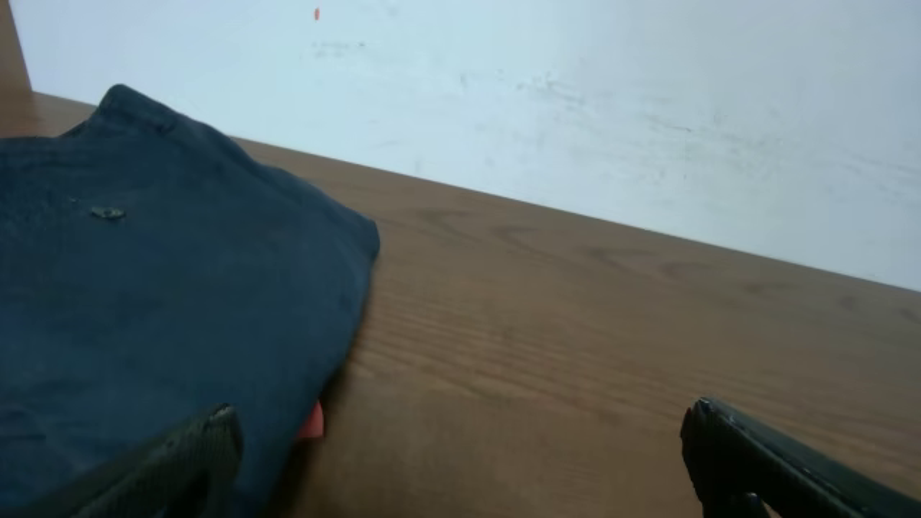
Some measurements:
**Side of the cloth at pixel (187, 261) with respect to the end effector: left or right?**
left

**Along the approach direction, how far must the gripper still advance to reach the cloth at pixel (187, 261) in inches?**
6.1

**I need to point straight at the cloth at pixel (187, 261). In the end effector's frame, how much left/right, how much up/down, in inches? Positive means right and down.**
(-5.9, 1.5)

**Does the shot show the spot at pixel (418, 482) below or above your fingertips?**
below

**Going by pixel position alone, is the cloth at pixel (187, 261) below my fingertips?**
no

